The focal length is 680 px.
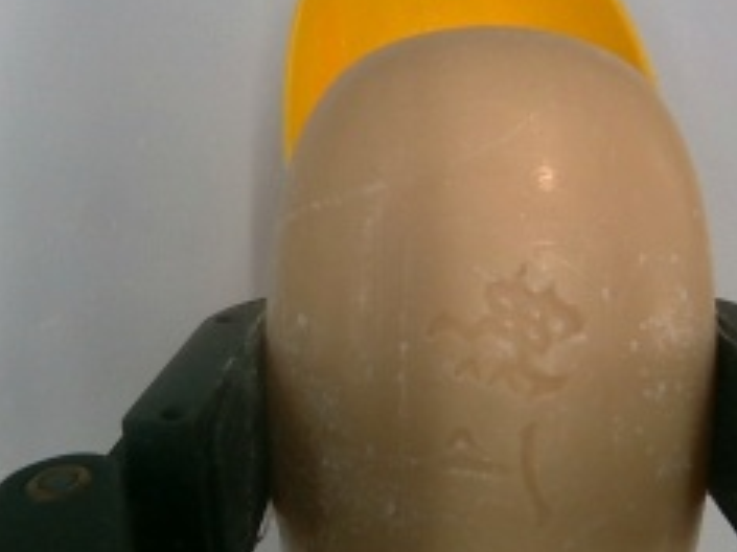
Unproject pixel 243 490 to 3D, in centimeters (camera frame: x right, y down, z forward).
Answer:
(-1.4, 2.4, 7.5)

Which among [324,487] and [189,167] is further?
[189,167]

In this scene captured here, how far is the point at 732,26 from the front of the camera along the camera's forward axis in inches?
7.64

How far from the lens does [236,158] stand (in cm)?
18.7

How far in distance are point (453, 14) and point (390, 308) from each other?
0.138 m

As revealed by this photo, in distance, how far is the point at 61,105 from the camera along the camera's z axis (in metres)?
0.188

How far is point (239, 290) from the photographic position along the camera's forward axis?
0.184m

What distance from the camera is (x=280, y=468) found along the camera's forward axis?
8.0 centimetres

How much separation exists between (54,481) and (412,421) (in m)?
0.035

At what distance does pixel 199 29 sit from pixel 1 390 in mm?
107

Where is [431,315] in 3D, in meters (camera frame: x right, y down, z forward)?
(0.006, 0.004, 0.069)

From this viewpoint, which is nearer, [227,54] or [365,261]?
[365,261]

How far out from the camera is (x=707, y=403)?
0.076 meters

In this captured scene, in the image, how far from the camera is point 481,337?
0.224 feet

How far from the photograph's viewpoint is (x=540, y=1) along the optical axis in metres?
0.187

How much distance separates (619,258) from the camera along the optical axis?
6.9 cm

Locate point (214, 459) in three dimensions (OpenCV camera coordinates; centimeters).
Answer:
(-1.5, 1.8, 6.8)

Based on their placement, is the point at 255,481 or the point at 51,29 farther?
the point at 51,29

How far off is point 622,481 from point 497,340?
2.1cm

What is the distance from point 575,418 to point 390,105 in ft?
0.127
